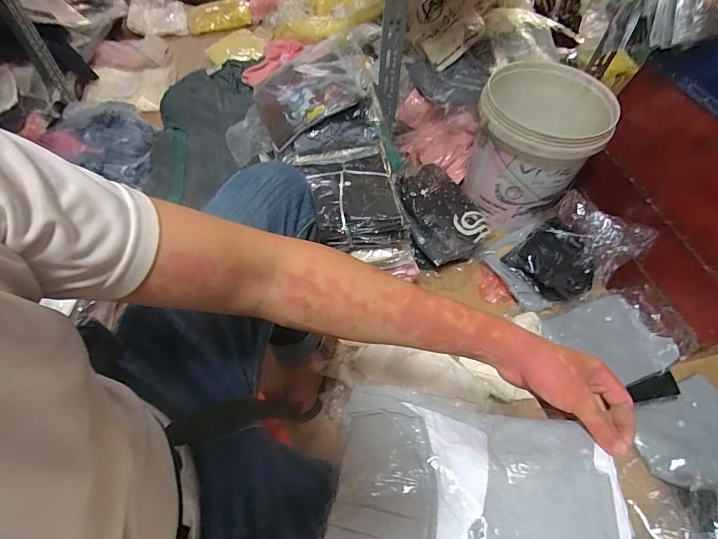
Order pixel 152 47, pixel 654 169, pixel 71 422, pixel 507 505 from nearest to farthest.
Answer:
1. pixel 71 422
2. pixel 507 505
3. pixel 654 169
4. pixel 152 47

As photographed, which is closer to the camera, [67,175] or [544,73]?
[67,175]

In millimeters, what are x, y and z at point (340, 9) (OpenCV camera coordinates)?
(-70, -1008, 1550)

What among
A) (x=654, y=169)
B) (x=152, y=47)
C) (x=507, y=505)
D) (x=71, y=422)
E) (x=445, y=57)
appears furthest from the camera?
(x=152, y=47)

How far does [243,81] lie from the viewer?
1235 millimetres

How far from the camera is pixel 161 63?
1.51 metres

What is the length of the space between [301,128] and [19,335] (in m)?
0.73

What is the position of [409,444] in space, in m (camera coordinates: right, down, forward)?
(0.046, 0.160, 0.366)

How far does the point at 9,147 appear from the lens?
231 mm

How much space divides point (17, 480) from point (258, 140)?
83.7 centimetres

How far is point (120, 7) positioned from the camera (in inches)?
59.65

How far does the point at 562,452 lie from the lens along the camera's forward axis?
0.37 m

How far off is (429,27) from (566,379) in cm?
119.4

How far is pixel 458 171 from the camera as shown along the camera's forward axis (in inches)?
47.53

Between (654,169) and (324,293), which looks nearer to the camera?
(324,293)

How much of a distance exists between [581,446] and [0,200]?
48.6 centimetres

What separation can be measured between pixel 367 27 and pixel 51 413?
4.450 ft

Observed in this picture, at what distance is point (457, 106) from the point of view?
111.3cm

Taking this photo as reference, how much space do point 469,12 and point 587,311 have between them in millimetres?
903

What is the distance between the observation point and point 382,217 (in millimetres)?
765

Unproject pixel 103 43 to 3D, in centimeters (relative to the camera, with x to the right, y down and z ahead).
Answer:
(-89.8, -79.6, 141.0)

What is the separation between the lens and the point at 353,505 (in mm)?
356
